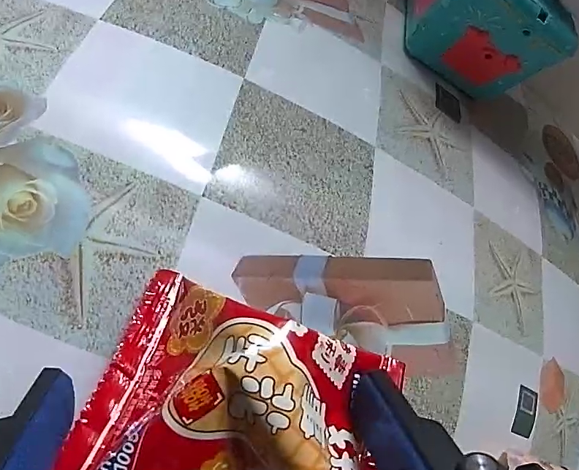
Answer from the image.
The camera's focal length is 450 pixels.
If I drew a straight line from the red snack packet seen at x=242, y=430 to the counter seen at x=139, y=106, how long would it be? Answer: 11.8 cm
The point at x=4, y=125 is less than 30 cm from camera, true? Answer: Yes
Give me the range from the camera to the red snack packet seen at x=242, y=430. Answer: 9.2 cm
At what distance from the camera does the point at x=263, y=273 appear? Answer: 15.4 cm
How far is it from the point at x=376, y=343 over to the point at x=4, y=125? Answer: 15.6 cm
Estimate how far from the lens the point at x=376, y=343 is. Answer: 16.6 cm
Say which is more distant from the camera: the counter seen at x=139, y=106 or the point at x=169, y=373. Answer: The counter seen at x=139, y=106
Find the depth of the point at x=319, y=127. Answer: 19.0 cm
